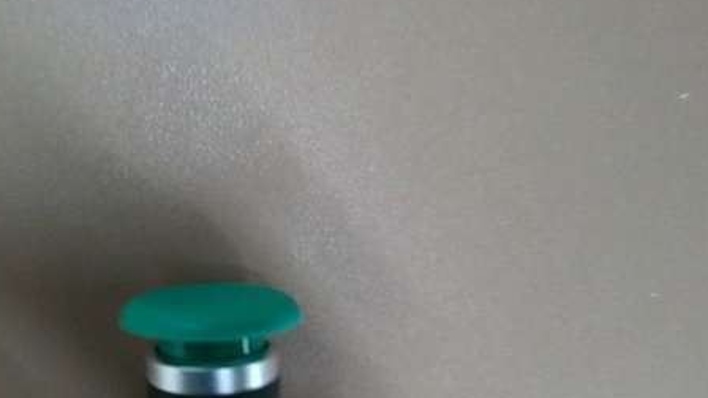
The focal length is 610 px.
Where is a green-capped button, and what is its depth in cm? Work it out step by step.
Pixel: (218, 322)
Edge pixels: (120, 324), (296, 324)
Span in the image = 296 − 120 = 176 px
Physical span ≈ 3.7 cm
Depth = focal length × physical span / span in the image = 610 × 3.7 / 176 = 12.8 cm
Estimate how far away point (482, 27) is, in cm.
14.7
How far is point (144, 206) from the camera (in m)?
0.144
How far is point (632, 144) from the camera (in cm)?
15.7
